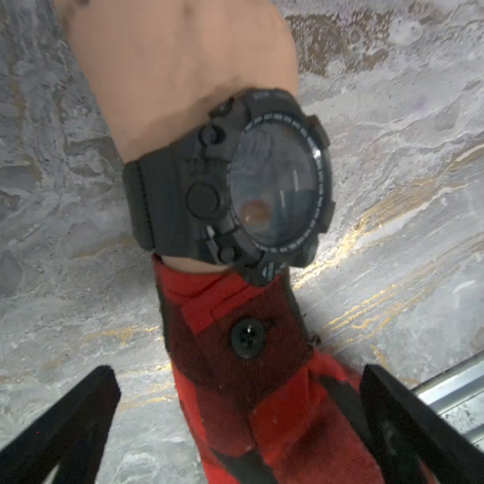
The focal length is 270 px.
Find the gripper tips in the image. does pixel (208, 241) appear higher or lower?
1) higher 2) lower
1)

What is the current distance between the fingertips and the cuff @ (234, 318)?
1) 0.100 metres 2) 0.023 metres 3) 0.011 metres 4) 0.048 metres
2)

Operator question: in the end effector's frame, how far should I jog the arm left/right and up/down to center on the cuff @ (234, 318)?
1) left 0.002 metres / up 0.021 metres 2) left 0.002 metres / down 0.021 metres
1)

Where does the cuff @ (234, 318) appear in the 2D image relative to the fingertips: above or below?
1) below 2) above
2)

